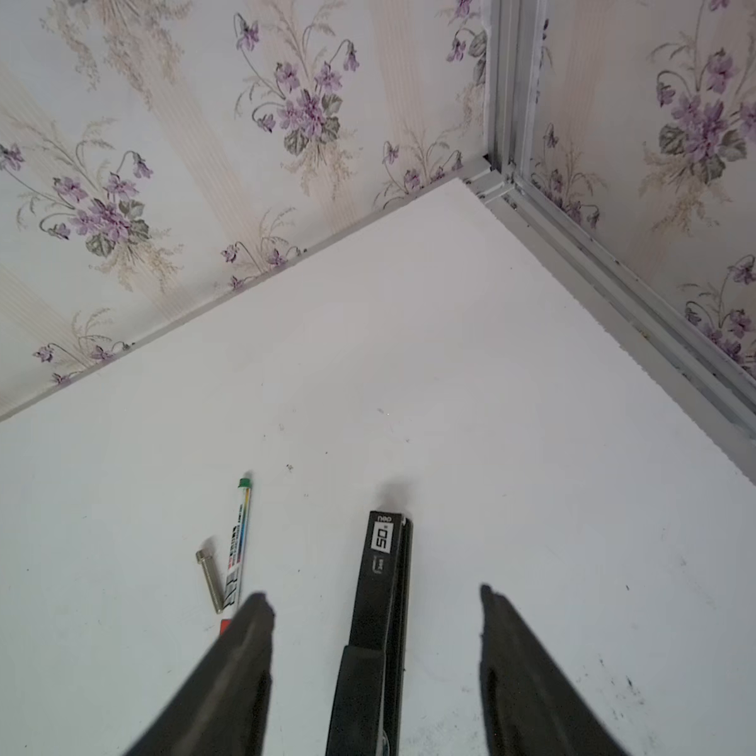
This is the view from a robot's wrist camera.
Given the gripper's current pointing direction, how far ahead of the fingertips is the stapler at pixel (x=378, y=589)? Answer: Something like 4.9 inches.
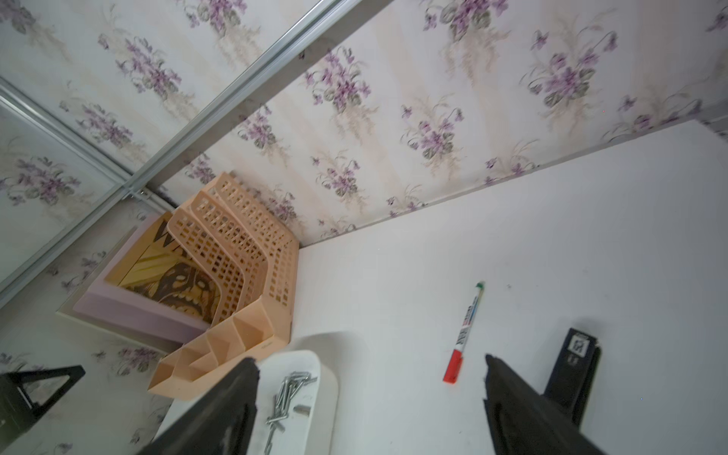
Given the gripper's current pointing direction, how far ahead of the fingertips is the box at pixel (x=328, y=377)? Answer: Something like 8.0 inches.
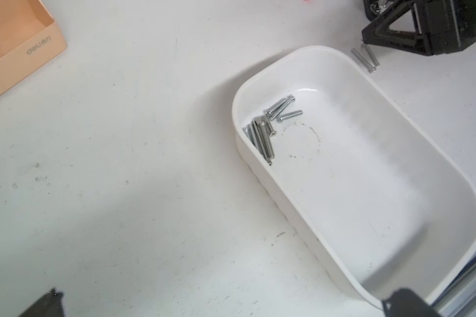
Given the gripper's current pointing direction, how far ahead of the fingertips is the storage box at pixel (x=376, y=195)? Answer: Something like 9.1 inches.
